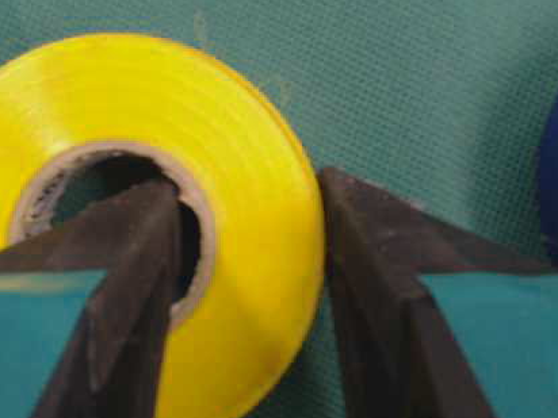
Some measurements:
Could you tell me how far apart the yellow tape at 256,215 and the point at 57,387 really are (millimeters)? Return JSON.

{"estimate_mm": 66}

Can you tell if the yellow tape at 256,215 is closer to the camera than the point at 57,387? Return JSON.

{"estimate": false}

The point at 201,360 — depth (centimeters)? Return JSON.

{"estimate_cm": 14.3}

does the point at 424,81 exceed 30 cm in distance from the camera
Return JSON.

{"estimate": false}

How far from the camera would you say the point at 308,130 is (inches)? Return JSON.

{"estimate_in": 6.5}

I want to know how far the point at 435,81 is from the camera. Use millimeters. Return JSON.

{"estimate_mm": 165}

